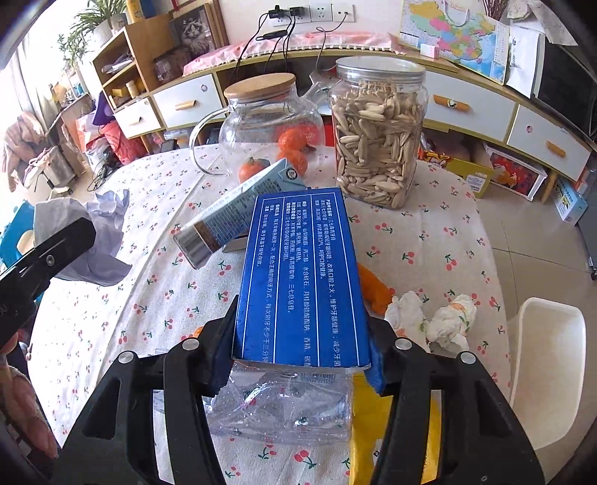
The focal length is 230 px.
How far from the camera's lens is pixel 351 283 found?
97 mm

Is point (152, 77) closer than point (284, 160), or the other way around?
point (284, 160)

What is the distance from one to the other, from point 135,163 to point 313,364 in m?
0.574

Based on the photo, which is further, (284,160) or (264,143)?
(264,143)

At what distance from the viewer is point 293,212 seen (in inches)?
5.20

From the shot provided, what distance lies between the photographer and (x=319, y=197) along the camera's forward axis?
0.456ft

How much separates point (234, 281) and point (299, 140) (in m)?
0.171

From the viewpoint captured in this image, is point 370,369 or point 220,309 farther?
point 220,309

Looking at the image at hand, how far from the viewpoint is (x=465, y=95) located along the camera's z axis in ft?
1.453

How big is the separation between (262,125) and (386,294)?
0.209 m

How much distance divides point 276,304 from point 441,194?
10.03 inches

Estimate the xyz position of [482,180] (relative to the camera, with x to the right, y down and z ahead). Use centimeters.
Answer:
(61.8, -21.4, 57.0)

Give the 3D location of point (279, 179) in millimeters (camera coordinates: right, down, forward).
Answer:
(-16, -54, 188)

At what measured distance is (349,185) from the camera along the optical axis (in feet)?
0.815

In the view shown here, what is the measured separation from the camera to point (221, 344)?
0.077 metres

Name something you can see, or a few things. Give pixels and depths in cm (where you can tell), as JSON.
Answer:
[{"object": "crushed clear plastic bottle", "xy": [284, 407]}, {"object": "pale blue carton", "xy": [239, 213], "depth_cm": 17.6}, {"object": "blue box", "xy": [302, 261], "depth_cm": 10.8}, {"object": "white bin", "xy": [545, 354]}, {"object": "yellow packet", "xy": [373, 433], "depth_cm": 11.0}]

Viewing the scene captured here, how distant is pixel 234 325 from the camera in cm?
9.2

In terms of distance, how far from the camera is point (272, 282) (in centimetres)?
10.3
